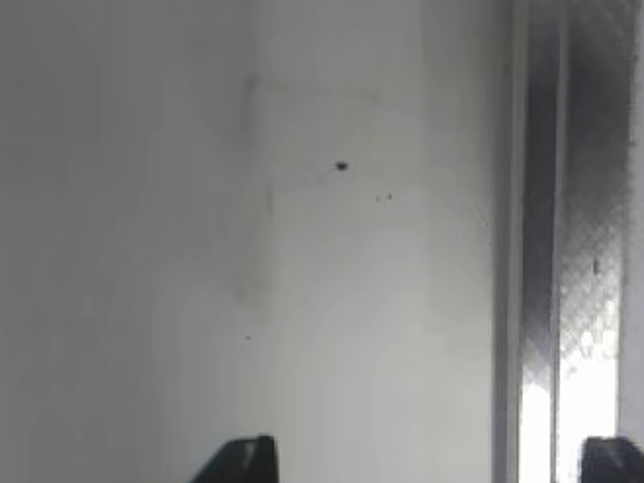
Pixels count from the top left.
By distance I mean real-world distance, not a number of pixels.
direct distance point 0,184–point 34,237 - 0.9 cm
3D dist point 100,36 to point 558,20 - 6.5 cm
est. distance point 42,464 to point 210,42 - 7.3 cm
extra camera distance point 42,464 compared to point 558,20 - 2.3 cm
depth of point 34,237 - 14.9 cm
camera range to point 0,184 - 14.8 cm
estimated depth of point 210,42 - 14.0 cm
